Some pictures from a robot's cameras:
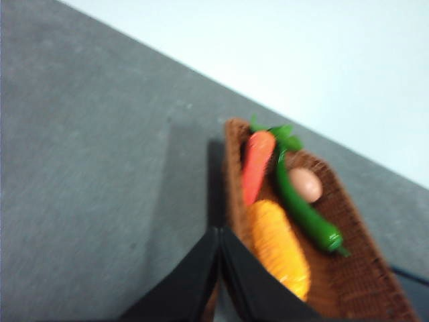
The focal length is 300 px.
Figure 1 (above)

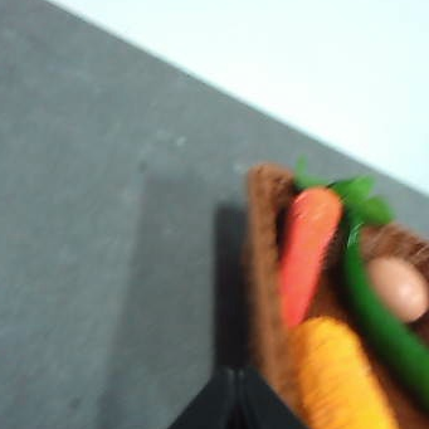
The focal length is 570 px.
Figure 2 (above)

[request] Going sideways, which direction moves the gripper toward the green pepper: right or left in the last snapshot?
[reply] right
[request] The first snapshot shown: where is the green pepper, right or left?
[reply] right
